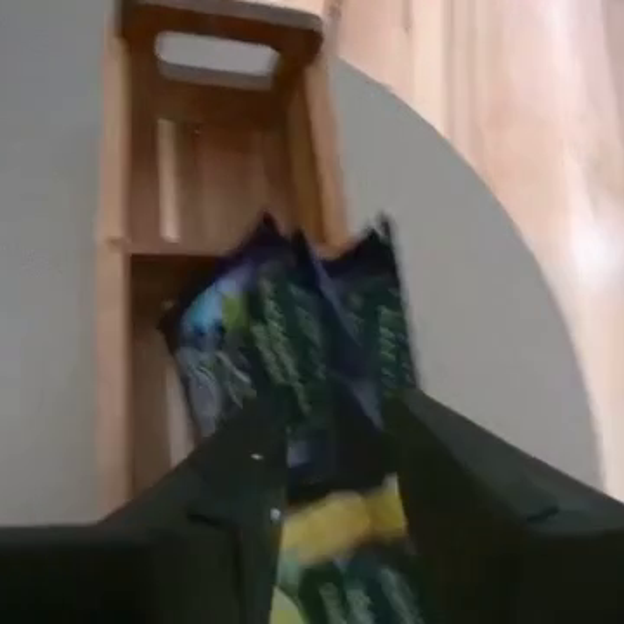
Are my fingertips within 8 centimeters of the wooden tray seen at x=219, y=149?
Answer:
no
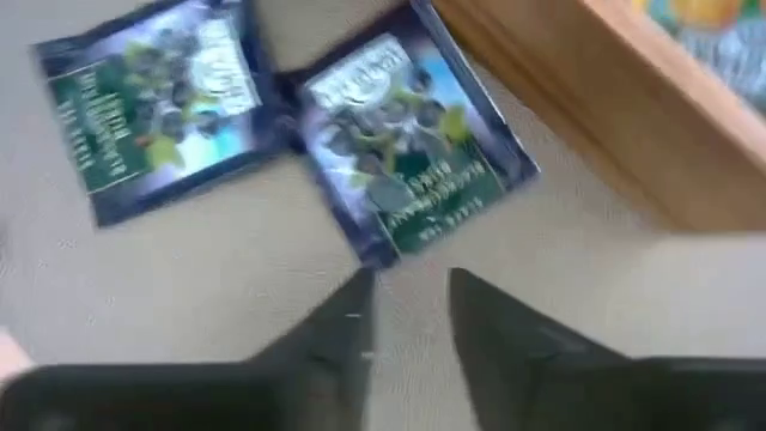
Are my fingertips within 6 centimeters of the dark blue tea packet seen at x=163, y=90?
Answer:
no
